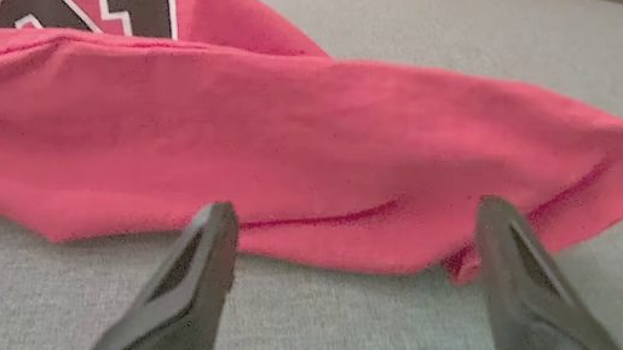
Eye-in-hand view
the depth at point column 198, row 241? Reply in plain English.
Roughly 9.9 cm from the viewpoint.
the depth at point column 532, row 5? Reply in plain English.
Roughly 43.4 cm from the viewpoint.
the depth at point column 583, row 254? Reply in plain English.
Roughly 21.5 cm from the viewpoint.
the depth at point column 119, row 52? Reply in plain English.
Roughly 19.1 cm from the viewpoint.
